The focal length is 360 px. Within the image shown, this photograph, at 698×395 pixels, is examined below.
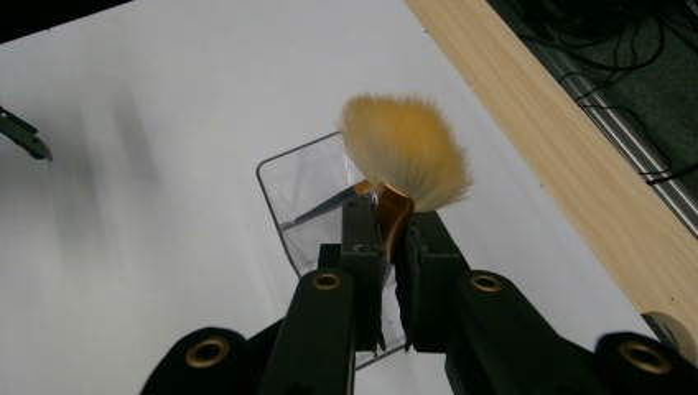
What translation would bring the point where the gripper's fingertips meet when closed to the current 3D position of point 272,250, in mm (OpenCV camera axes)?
(-72, 38, 186)

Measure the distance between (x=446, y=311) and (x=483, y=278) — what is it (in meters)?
0.011

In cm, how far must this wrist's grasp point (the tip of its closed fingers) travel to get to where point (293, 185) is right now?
12.4

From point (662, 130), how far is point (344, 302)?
149.0 cm

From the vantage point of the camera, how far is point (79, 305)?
291 millimetres

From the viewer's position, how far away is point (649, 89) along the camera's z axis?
120.4cm

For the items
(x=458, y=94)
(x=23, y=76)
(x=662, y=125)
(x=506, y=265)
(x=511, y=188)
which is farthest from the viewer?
(x=662, y=125)

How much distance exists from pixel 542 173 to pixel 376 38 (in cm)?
21.7

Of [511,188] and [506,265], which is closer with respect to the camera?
[506,265]

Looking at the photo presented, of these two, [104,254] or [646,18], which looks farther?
[646,18]

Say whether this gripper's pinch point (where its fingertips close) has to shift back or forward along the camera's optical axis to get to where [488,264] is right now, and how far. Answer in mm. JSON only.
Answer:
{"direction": "forward", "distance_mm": 175}

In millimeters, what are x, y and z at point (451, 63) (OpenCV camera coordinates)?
(105, -137, 364)

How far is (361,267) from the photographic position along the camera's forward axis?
78 millimetres

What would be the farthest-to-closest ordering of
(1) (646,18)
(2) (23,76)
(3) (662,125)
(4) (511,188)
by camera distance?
(1) (646,18)
(3) (662,125)
(2) (23,76)
(4) (511,188)

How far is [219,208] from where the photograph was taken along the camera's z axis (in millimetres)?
316

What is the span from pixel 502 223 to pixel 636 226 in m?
0.127

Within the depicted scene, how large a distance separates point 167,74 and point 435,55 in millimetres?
282

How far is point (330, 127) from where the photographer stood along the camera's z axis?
1.116 ft

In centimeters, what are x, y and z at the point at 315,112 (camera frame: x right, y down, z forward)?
(-3.3, -8.2, 34.8)

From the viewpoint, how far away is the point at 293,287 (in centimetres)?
28.6

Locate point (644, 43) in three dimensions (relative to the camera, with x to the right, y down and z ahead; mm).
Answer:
(1063, -554, 1278)

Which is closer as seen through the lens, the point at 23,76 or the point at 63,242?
the point at 63,242

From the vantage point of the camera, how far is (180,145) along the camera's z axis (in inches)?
13.49

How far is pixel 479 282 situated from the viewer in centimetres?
7.2

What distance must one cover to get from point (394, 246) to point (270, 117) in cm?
28.3

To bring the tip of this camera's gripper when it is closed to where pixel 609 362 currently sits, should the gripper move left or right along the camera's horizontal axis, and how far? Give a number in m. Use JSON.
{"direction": "right", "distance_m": 0.030}

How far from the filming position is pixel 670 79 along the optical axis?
1.218 m
